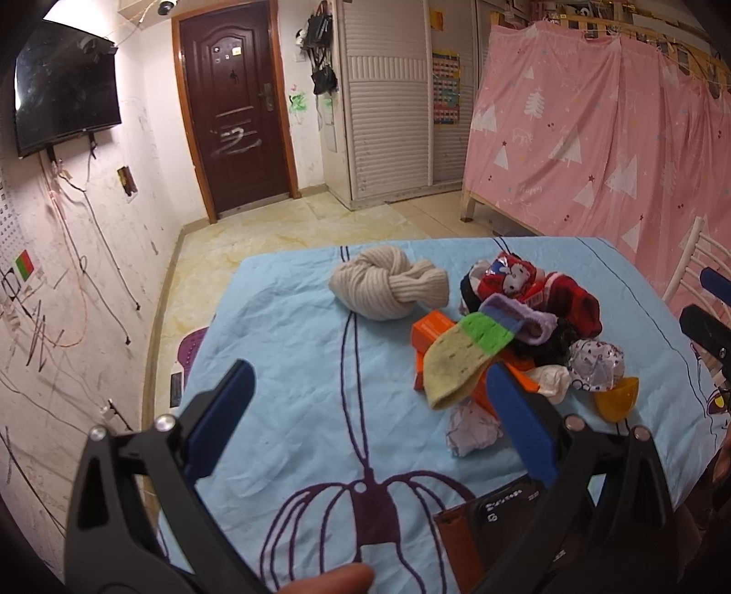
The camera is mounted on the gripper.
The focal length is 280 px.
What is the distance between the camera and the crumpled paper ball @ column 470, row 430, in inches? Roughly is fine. Approximately 6 inches.
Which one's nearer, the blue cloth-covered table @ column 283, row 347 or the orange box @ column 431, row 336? The orange box is closer.
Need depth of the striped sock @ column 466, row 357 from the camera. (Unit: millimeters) The camera is 153 millimeters from the striped sock @ column 466, row 357.
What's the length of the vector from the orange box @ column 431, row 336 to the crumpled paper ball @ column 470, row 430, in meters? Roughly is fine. Estimated: 0.07 meters.
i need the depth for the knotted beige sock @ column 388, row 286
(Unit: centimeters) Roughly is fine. The camera is 23 centimeters from the knotted beige sock @ column 388, row 286.
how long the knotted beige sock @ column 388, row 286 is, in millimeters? Somewhere around 99 millimeters.
